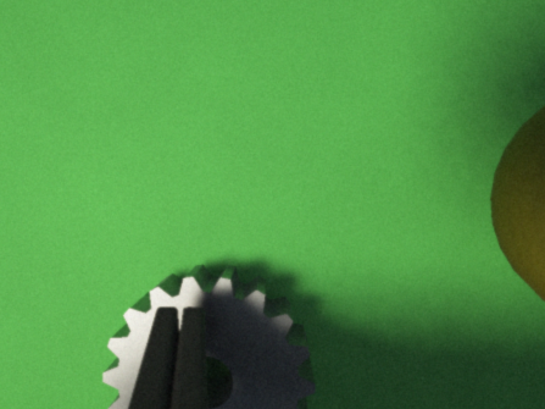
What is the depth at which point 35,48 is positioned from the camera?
12.5 centimetres

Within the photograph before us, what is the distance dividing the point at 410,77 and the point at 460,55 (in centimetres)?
1.4

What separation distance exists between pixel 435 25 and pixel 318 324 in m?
0.090

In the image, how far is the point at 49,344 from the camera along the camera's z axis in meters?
0.131

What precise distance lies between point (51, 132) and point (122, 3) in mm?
44

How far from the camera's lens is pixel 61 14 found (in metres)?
0.125

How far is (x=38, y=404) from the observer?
13.2 centimetres

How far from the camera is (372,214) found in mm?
128

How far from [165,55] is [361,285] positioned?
87 mm

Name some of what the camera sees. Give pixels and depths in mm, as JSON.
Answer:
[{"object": "gear", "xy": [228, 340], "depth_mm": 113}]

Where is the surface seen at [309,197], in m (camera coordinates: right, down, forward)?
(0.010, -0.002, 0.128)

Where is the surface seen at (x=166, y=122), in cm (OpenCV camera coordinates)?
(-3.1, -2.4, 12.7)

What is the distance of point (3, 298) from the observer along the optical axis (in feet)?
0.426

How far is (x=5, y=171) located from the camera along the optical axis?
0.128 m

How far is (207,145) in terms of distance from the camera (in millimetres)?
127
